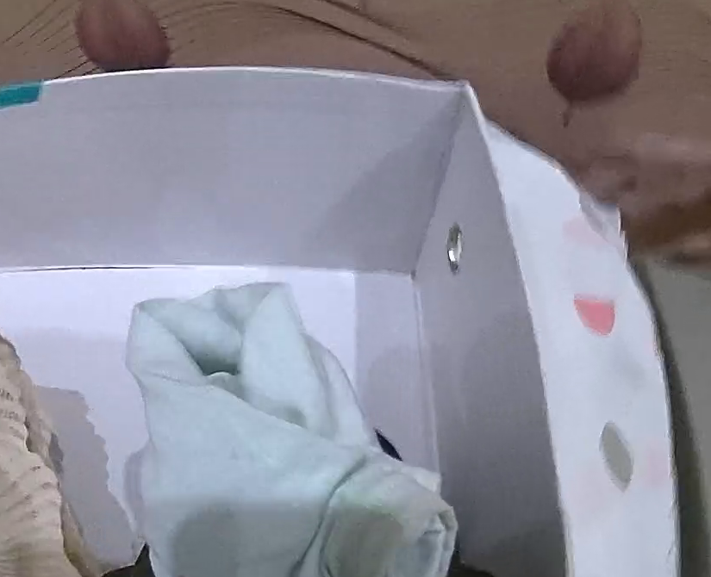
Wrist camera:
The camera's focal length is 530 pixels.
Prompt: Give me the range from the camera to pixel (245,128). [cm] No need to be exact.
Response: Approximately 21cm

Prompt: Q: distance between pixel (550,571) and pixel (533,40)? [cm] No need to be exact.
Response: Approximately 31cm

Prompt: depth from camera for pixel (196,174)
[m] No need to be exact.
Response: Approximately 0.22m

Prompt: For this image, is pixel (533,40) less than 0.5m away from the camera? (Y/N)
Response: Y

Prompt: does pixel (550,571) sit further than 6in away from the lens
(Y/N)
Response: N

